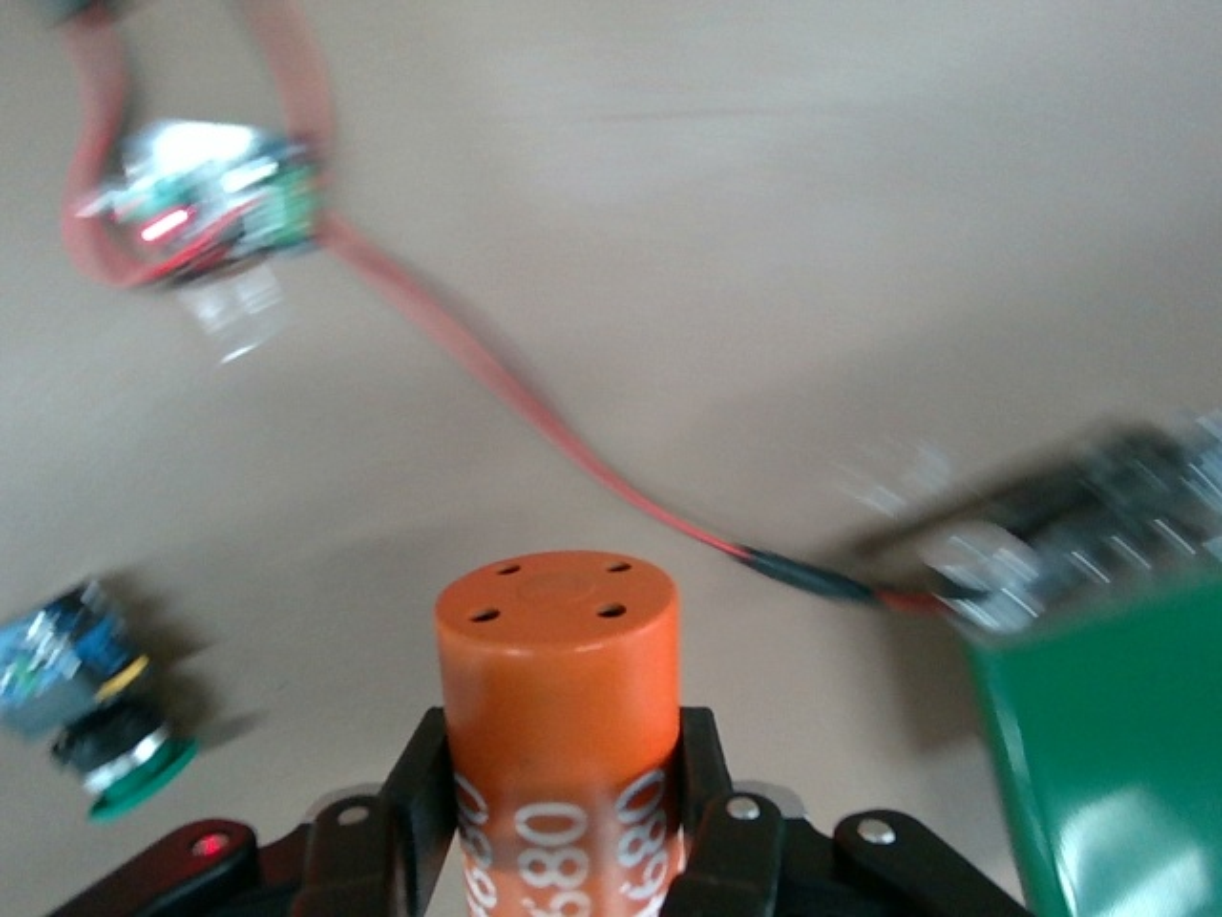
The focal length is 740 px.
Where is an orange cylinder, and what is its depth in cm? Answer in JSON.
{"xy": [558, 644], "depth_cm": 11.9}
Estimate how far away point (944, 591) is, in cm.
23.6
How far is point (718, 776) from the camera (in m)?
0.13
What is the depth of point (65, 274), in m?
0.24
